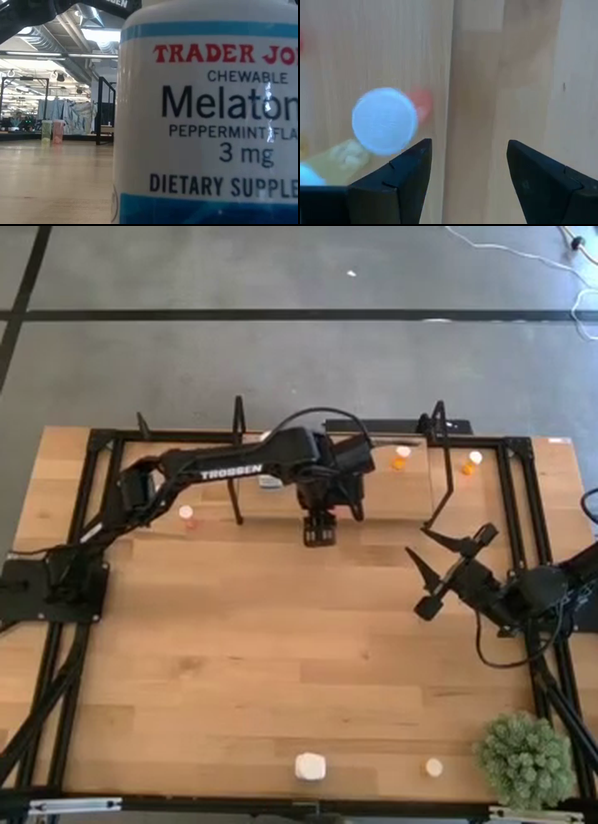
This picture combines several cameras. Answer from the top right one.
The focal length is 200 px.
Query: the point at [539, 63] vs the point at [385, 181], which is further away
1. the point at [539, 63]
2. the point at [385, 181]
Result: 1.
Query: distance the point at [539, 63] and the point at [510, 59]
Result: 1.0 inches
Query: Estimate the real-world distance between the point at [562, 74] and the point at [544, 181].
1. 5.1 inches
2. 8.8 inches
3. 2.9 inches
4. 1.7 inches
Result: 1.
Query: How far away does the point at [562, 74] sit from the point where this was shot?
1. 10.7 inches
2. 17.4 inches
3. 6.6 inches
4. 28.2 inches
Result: 3.
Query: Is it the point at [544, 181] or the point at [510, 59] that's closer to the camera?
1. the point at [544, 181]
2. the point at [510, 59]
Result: 1.
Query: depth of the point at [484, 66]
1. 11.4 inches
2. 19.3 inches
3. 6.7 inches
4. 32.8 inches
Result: 3.
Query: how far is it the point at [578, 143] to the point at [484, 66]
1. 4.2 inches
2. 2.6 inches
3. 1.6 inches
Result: 1.
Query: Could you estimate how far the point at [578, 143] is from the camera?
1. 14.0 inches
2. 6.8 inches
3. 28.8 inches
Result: 2.
